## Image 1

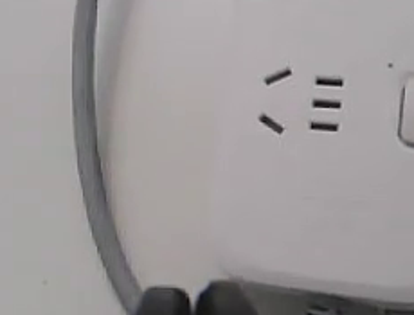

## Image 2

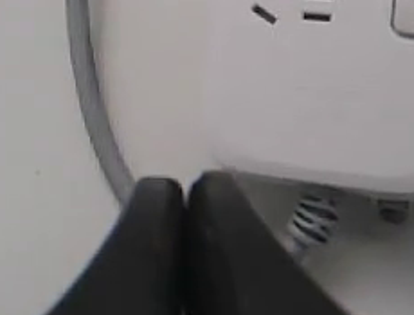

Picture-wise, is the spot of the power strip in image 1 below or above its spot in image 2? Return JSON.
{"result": "below"}

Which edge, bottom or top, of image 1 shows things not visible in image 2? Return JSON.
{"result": "top"}

